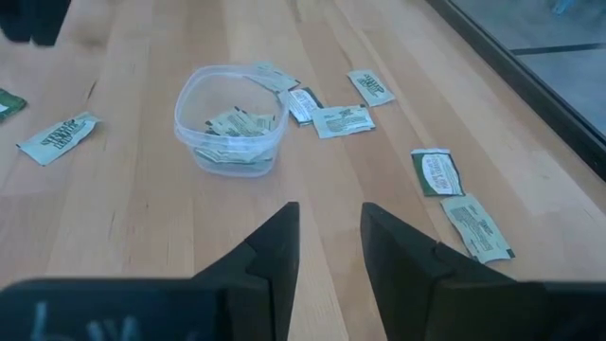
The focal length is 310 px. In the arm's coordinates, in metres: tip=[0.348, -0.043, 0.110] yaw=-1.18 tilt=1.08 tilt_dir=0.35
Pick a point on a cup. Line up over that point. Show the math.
Cup: at (232, 120)
Going straight down, the gripper lands at: (305, 318)
Error right in the picture ~ -0.063 m
Error up in the picture ~ 0.138 m
Picture right, in the arm's axes = (cos(yaw), sin(yaw)) = (cos(-1.18), sin(-1.18)) = (0.381, -0.925)
Picture up, in the arm's axes = (-sin(yaw), cos(yaw)) = (0.925, 0.381)
Move = error right * picture right + error up * picture up = -0.063 * (0.381, -0.925) + 0.138 * (0.925, 0.381) = (0.104, 0.111) m
Target = tip + move = (0.348, -0.043) + (0.104, 0.111) = (0.452, 0.068) m
Length of the move = sqrt(0.104**2 + 0.111**2) = 0.152 m
Lined up before the move (within 0.02 m)? 0.152 >= 0.02, so no
